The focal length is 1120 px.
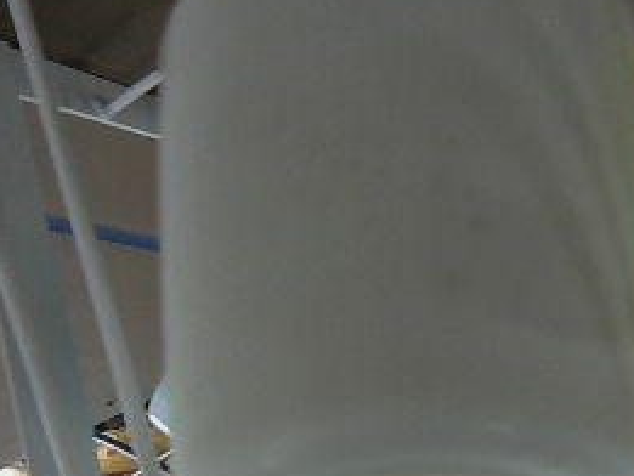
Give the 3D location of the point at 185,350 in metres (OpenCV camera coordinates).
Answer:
(-0.015, 0.013, 0.130)

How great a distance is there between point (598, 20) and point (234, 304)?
6.1 centimetres

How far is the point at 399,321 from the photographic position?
0.117 metres

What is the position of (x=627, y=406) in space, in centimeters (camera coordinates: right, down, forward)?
(3.5, 1.9, 12.3)

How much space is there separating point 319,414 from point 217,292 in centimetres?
2.0

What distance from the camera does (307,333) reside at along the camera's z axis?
11.9cm

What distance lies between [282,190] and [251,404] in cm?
2.4

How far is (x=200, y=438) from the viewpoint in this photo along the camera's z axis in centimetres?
12.5

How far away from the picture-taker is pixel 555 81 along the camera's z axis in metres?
0.134

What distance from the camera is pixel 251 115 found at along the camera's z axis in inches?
5.15

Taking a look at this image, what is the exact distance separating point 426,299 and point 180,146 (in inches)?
1.53

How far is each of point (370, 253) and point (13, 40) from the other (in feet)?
0.671

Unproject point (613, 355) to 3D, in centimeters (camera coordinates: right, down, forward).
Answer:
(3.3, 1.3, 12.4)

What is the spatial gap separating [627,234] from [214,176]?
50 mm

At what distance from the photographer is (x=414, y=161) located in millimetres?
124

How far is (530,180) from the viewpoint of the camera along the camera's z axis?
12.7cm

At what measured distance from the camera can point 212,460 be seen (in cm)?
12.3

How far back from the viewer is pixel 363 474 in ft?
0.373
